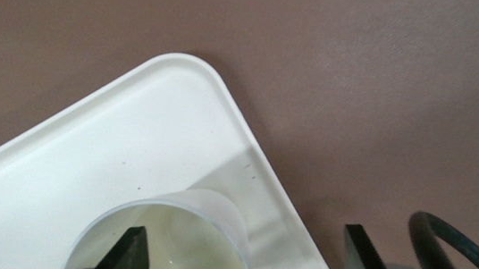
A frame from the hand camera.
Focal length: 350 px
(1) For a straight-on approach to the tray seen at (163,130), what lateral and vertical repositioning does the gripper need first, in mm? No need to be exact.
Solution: left 54; up 37
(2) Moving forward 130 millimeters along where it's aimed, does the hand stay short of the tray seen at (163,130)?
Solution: No.
